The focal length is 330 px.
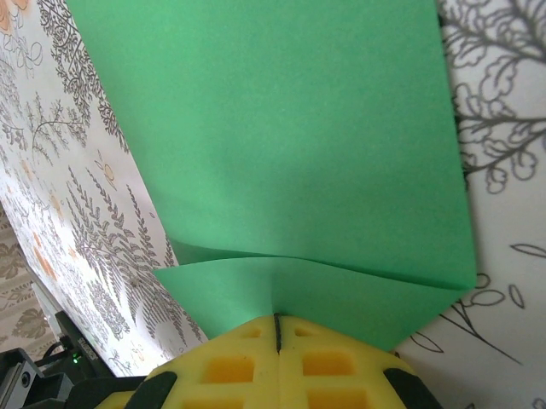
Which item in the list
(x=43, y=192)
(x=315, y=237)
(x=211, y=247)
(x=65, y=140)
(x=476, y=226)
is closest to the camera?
(x=476, y=226)

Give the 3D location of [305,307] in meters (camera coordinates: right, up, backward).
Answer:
(0.007, -0.025, -0.081)

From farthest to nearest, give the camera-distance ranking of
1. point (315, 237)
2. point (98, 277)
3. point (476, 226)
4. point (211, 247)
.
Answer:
point (98, 277) → point (211, 247) → point (315, 237) → point (476, 226)

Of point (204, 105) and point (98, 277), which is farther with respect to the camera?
point (98, 277)

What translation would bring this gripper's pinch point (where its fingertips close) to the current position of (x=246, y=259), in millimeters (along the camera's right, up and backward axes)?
(-9, 21, 5)

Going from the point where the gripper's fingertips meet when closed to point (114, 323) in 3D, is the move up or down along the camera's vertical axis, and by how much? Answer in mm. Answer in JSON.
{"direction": "down", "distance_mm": 52}

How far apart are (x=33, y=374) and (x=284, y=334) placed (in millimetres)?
130

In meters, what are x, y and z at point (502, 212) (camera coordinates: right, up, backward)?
(0.032, -0.001, -0.046)

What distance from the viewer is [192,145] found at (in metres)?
0.09

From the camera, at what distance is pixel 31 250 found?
1.398 ft

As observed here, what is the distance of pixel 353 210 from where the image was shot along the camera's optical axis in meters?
0.06

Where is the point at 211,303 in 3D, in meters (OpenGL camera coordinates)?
(-0.021, -0.032, -0.108)

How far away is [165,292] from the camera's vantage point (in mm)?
148

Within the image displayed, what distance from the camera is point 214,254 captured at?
10.2cm

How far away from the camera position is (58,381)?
5.73 inches

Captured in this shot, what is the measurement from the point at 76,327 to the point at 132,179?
1.210 ft

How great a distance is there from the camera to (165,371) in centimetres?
6.3

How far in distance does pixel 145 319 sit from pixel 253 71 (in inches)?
6.54

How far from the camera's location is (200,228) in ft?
0.33

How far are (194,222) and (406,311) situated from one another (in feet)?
0.21

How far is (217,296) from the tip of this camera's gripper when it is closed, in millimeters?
23

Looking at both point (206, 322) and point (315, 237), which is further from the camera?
point (206, 322)

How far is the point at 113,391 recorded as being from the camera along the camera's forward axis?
0.12 meters

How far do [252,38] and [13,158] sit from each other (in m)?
0.32

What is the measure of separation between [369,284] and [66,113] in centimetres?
15.6

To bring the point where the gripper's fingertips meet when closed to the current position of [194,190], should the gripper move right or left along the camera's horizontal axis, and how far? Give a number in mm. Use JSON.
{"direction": "left", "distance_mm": 24}

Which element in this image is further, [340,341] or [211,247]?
[211,247]
